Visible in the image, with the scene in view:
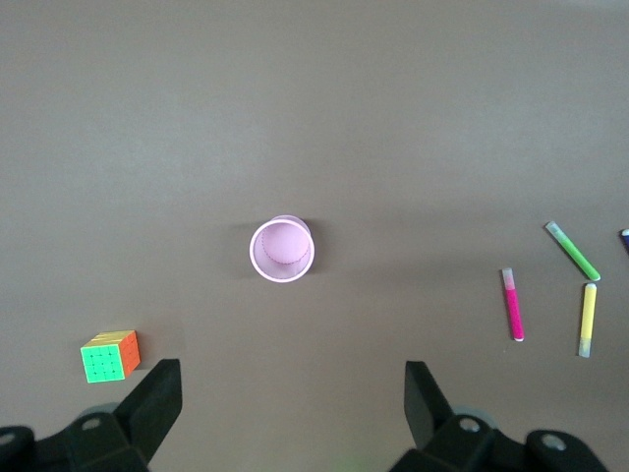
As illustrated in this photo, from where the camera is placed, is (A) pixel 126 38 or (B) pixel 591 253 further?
(B) pixel 591 253

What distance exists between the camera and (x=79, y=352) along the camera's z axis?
2.132ft

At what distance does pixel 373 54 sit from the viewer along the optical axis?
587mm

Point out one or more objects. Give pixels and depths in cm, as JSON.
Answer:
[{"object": "pink cup", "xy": [282, 250], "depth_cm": 62.3}, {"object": "pink marker", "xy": [511, 304], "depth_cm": 65.0}]

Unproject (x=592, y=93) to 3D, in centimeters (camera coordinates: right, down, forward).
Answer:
(44.0, -23.4, 60.5)

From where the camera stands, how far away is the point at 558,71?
1.962ft

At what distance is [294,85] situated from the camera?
1.940 feet

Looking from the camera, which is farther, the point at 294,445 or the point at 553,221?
the point at 294,445

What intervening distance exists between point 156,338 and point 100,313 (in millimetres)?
103

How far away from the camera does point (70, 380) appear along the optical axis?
2.157 ft

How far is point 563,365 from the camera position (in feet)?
2.23

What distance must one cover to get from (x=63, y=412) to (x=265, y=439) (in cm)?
36.0

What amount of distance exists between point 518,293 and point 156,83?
2.258 feet

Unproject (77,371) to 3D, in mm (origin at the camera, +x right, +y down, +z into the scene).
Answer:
(-417, 228, 655)

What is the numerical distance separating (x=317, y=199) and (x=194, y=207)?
20.2 centimetres

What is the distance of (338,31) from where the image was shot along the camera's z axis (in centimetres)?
58.0

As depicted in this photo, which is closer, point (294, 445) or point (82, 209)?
point (82, 209)

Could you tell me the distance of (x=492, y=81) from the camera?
598mm
